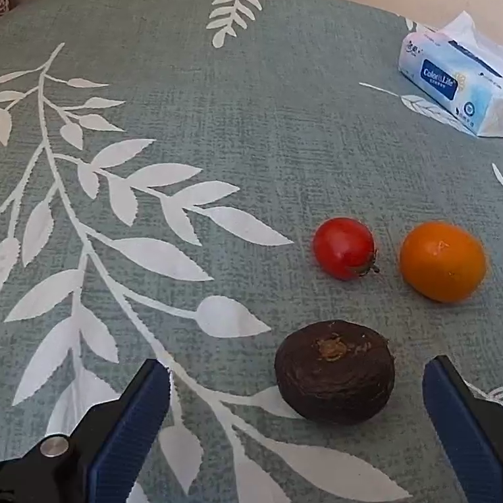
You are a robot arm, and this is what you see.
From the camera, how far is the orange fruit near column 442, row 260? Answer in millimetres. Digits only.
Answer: 170
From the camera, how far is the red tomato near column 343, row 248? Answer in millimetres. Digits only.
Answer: 172
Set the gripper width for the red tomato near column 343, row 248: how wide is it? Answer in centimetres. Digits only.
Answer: 2.7
